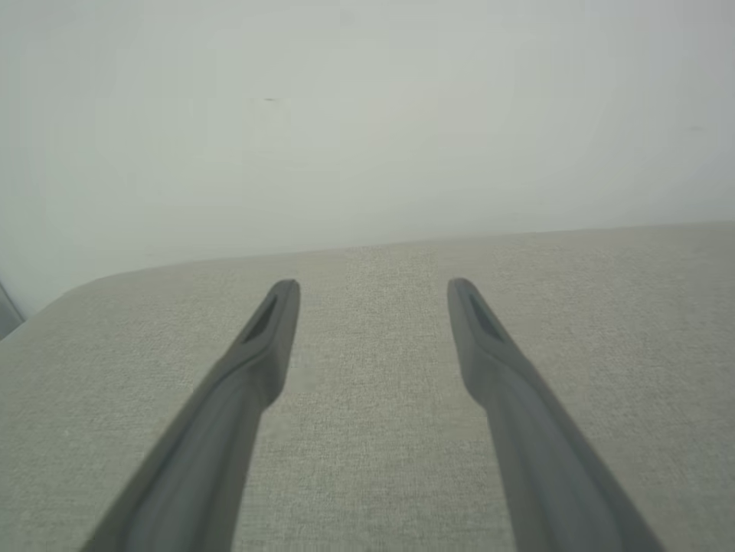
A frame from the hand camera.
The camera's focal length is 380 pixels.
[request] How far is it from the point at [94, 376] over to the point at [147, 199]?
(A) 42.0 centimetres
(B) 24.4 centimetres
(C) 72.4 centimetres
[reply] A
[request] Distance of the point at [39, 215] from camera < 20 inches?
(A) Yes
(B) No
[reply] B
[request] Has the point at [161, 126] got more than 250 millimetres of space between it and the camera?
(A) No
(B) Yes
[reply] B
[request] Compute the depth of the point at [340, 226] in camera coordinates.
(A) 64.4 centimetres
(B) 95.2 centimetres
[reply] A
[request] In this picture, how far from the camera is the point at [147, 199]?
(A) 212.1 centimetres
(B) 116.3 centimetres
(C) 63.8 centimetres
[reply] C
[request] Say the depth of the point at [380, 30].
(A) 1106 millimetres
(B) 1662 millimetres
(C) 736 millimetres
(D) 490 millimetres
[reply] D
